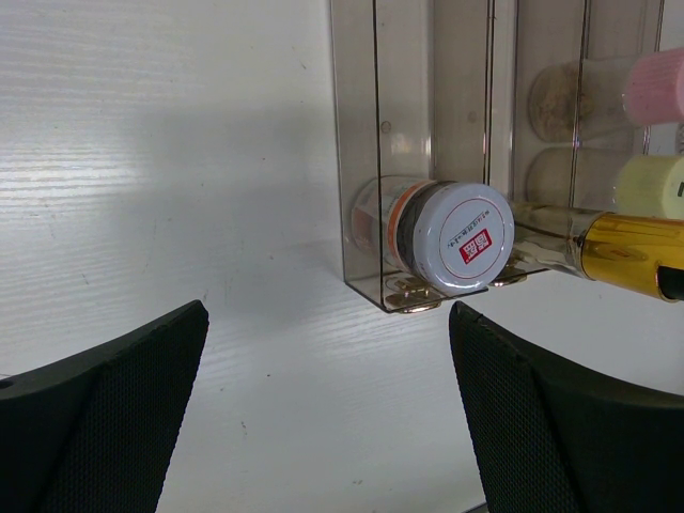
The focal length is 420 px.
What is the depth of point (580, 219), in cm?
25.0
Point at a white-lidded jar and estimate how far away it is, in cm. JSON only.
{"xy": [447, 230], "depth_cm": 22.0}
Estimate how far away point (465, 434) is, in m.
0.395
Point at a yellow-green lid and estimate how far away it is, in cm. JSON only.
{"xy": [649, 189], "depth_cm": 27.7}
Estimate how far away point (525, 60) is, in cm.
33.6
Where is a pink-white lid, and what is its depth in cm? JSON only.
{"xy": [654, 91], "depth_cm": 26.5}
